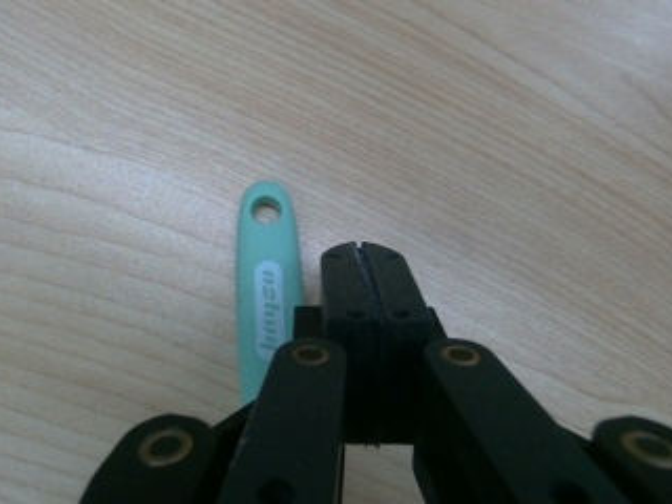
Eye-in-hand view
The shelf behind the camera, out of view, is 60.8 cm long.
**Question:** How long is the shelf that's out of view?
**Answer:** 60.8 cm

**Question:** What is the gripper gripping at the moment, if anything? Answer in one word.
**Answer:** Nothing

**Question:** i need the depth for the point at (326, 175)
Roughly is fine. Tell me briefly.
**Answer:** Close to 13 centimetres.

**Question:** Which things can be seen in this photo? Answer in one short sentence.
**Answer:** A black gripper, a mint-green handle with a pale label, and a wood-grain surface are in view.

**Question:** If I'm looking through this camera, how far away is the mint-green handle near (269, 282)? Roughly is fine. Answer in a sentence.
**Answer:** It's 11 centimetres away.

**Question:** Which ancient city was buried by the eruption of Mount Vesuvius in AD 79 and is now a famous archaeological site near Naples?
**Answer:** The city was Pompeii.

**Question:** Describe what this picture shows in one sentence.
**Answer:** A closed black gripper is positioned over a light wood-grain surface, beside a mint-green handle with a hole at its end.

